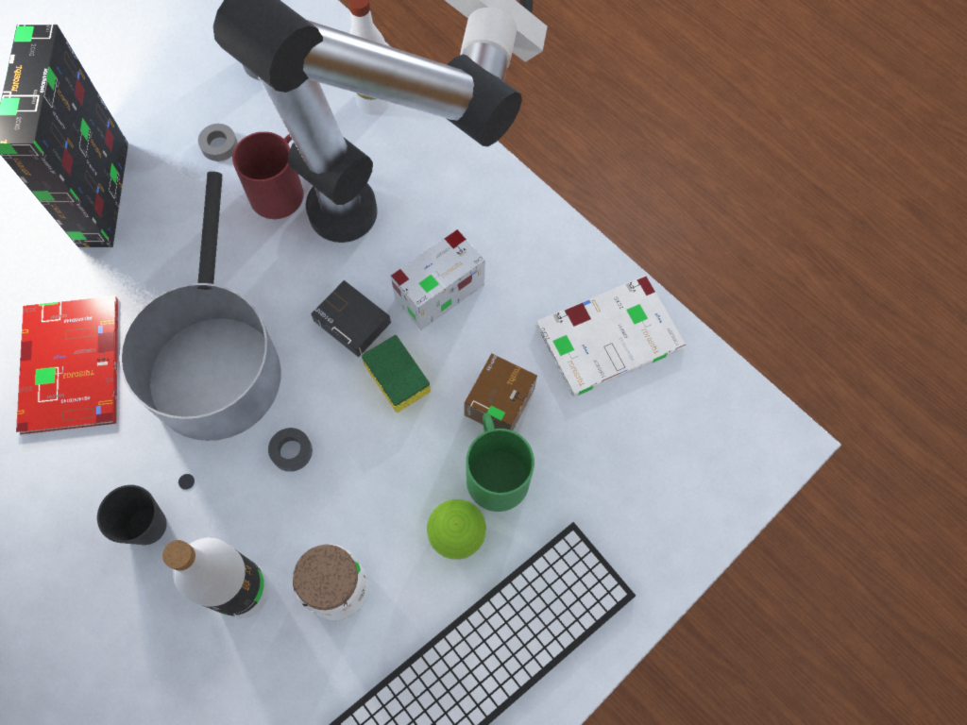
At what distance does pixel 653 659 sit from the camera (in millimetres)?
2072

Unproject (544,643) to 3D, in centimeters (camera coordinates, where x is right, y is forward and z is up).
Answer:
(8.1, 122.5, -37.3)

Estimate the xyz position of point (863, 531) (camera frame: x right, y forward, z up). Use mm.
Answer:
(898, 2182, -398)

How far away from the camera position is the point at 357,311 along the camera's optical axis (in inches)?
54.30

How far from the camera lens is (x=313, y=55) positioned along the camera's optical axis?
1050mm

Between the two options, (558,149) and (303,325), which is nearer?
(303,325)

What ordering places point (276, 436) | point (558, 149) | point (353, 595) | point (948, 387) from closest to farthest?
point (353, 595) < point (276, 436) < point (948, 387) < point (558, 149)

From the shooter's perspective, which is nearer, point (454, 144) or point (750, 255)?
point (454, 144)

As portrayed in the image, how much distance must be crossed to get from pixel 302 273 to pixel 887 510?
154.0 cm

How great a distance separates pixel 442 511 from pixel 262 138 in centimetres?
63.1

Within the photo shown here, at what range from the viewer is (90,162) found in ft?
4.454

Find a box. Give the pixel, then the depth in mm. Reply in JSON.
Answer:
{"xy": [61, 136], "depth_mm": 1263}

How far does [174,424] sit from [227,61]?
2.201 feet

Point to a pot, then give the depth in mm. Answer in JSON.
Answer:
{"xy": [202, 350], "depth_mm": 1381}

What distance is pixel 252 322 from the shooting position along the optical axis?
1.370 m

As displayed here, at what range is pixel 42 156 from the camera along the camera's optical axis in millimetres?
1208

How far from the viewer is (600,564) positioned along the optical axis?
1.264 meters

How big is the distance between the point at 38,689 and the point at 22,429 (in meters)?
0.361

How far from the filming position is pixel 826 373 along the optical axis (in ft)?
7.621
